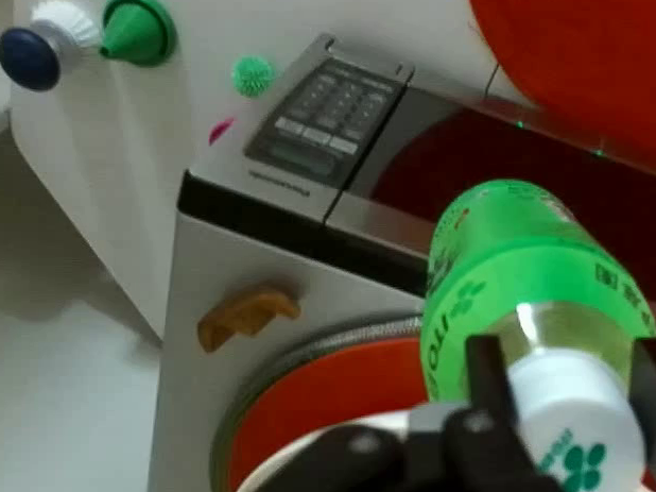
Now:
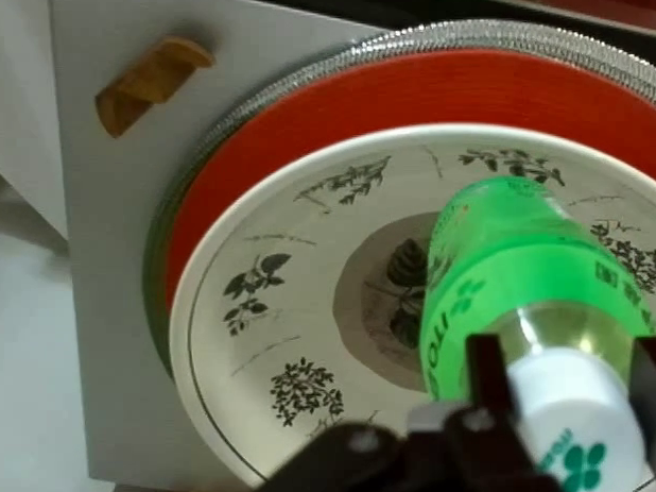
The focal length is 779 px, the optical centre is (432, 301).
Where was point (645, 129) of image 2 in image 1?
out of view
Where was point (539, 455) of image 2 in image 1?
moved
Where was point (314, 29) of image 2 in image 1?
[385, 297]
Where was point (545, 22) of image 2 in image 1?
hidden
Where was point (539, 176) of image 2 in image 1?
hidden
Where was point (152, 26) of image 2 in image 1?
[252, 274]
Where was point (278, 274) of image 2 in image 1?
hidden
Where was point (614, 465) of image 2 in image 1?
moved
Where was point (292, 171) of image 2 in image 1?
hidden
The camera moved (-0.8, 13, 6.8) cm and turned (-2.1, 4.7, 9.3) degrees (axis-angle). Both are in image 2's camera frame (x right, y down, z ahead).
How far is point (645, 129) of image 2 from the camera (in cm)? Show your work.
Same point in image 1: out of view, so can't triangulate
Estimated depth ≈ 41.1 cm
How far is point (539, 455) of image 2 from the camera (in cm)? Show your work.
Same point in image 1: it moved, so can't triangulate
Estimated depth ≈ 15.5 cm
